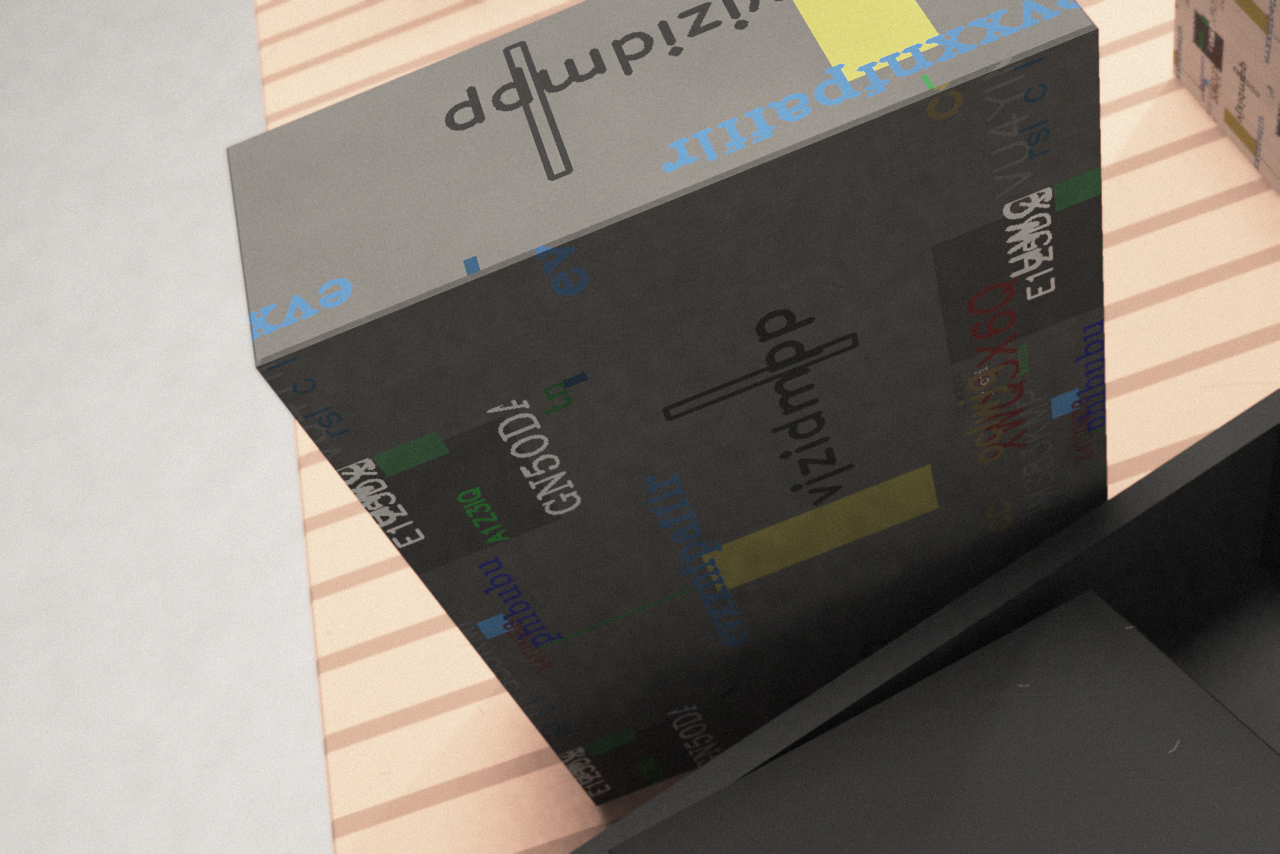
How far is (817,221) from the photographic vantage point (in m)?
0.277

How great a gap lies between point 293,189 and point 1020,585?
199 millimetres

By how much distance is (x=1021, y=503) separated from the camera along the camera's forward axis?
0.372 metres

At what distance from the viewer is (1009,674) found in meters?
0.345

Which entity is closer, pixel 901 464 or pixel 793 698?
pixel 901 464

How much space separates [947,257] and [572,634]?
0.445ft

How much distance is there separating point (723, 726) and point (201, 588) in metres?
1.335

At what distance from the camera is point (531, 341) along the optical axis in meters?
0.280

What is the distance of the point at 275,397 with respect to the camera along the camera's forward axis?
1790 mm

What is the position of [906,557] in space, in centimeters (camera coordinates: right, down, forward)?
(6.9, 3.4, 37.7)

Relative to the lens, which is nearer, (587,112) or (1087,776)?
(587,112)

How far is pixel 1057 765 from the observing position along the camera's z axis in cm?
31.9

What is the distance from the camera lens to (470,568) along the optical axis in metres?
0.330

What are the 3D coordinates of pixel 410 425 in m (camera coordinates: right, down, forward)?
(-0.046, 0.000, 0.289)

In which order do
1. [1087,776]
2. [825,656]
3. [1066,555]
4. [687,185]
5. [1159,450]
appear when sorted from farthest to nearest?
[1159,450] → [825,656] → [1066,555] → [1087,776] → [687,185]

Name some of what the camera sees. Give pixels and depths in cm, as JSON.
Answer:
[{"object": "box", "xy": [698, 339], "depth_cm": 29.3}]

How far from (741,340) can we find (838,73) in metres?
0.057

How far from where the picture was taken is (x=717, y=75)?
27.8cm
